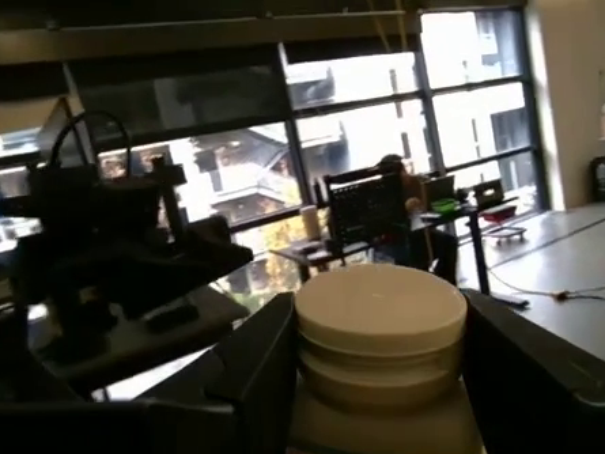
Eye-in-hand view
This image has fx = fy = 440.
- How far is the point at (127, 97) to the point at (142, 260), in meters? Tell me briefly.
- Just about 3.40 m.
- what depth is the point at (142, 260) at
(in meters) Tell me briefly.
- 0.37 m from the camera.
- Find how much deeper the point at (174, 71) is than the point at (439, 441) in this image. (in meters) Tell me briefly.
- The point at (174, 71) is 3.42 m farther back.
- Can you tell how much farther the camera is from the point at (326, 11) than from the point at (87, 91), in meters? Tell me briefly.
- The gap is 0.55 m.
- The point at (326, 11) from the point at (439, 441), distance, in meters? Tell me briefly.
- I get 4.24 m.
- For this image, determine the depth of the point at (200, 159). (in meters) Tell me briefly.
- Depth: 3.66 m.
